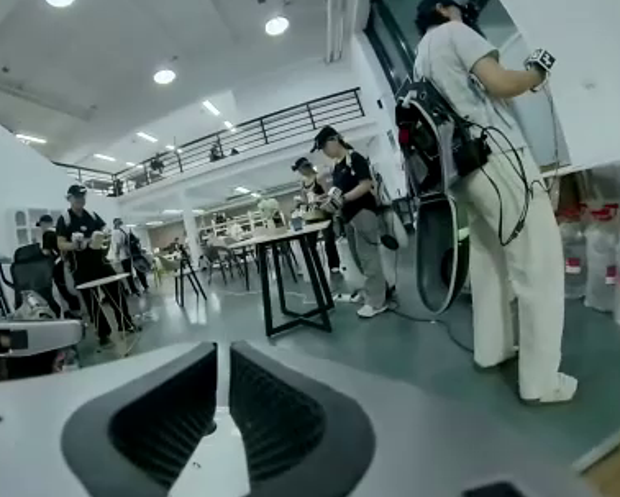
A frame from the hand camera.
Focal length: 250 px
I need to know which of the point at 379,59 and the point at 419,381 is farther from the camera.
The point at 379,59
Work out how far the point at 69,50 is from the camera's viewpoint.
8.1 ft
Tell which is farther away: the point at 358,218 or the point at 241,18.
The point at 241,18
